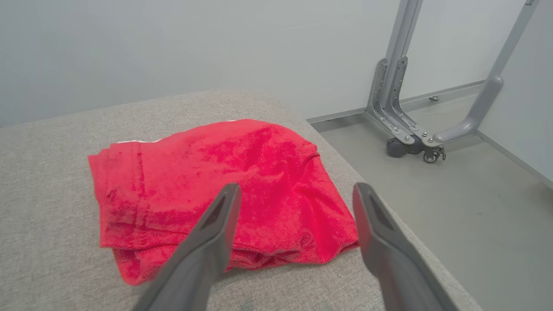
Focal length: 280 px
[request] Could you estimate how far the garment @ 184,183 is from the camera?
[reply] ~0.163m.
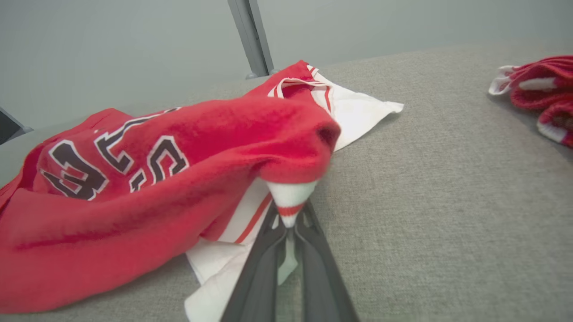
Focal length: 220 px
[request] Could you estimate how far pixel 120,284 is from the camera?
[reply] ~0.125m.
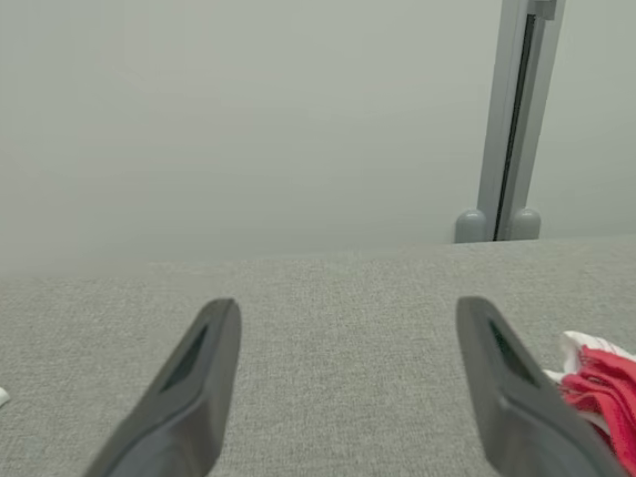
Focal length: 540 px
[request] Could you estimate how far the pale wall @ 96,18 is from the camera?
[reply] ~0.594m.
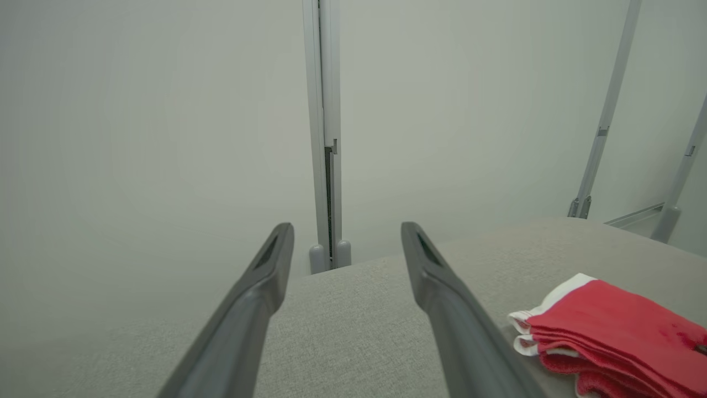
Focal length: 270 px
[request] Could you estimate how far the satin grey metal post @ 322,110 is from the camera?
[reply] ~0.590m.
